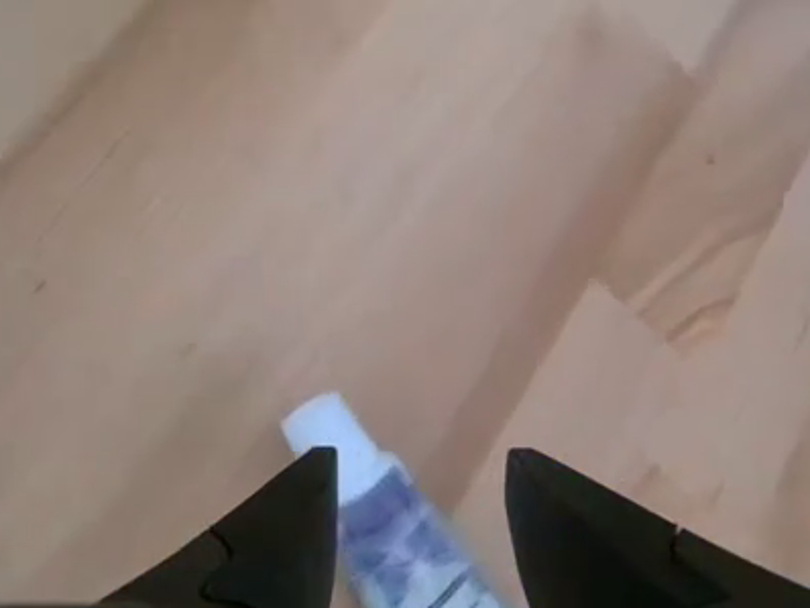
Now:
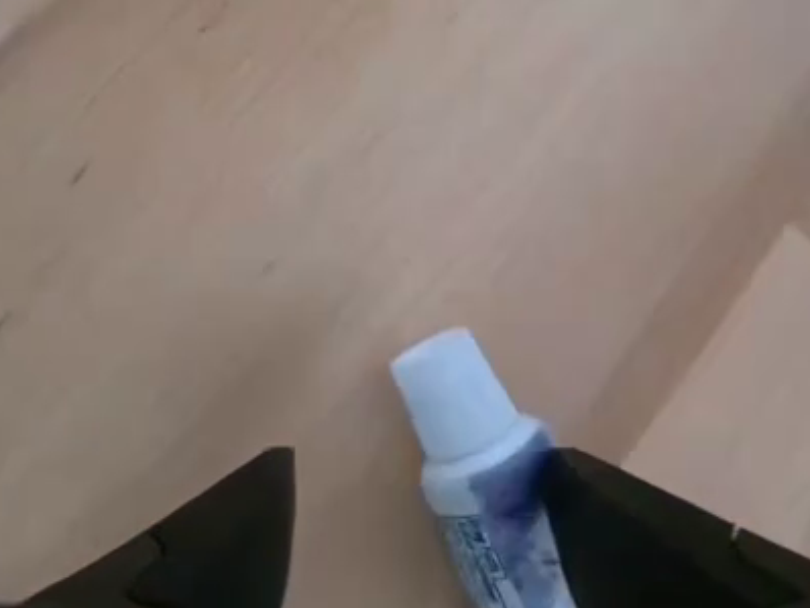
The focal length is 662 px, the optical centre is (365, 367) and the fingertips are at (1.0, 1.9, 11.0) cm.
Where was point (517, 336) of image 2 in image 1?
[385, 384]
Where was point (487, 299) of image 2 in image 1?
[360, 357]
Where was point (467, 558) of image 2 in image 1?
[344, 560]
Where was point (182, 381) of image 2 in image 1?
[130, 437]
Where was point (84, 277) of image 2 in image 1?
[49, 363]
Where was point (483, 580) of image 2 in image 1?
[354, 577]
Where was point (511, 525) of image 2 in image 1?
[370, 539]
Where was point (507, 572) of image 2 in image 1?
[368, 572]
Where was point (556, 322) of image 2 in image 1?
[414, 370]
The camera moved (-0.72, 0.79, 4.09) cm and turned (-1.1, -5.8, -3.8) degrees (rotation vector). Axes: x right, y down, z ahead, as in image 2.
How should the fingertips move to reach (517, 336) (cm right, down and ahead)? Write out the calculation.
In image 1: (385, 384)
Lens distortion: small
Without the rotation = (385, 384) rotated by (1.1, 5.8, 3.8) degrees = (452, 375)
Disparity in x = 452 - 517 = -65 px
Pixels from centre = 452 - 365 = 87 px
Depth = (focal length × move right - pixels from centre × move ahead) / disparity = (662 × (-0.72) - 87 × 4.09) / (-65) = (-476.64 - 355.83) / (-65) = -832.47 / (-65) = 12.8 cm
Right of the camera = (x - centre x) × depth / focal length = (517 - 365) × 12.8 / 662 = 2.9 cm
Down from the camera = (y - centre y) × depth / focal length = (336 - 367) × 12.8 / 662 = -0.6 cm
Offset = (right, down, depth) - fingertips = (2.9, -0.6, 12.8) - (1.0, 1.9, 11.0) = (1.9, -2.5, 1.8) cm
Would closing now pinch that exact spot? no
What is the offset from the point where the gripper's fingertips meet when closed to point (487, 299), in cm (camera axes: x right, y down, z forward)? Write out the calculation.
In image 1: (360, 357)
Lens distortion: small
Without the rotation = (360, 357) rotated by (1.1, 5.8, 3.8) degrees = (428, 346)
Disparity in x = 428 - 487 = -59 px
Pixels from centre = 428 - 365 = 63 px
Depth = (focal length × move right - pixels from centre × move ahead) / disparity = (662 × (-0.72) - 63 × 4.09) / (-59) = (-476.64 - 257.67) / (-59) = -734.31 / (-59) = 12.4 cm
Right of the camera = (x - centre x) × depth / focal length = (487 - 365) × 12.4 / 662 = 2.3 cm
Down from the camera = (y - centre y) × depth / focal length = (299 - 367) × 12.4 / 662 = -1.3 cm
Offset = (right, down, depth) - fingertips = (2.3, -1.3, 12.4) - (1.0, 1.9, 11.0) = (1.3, -3.2, 1.4) cm
Would closing now pinch that exact spot? no
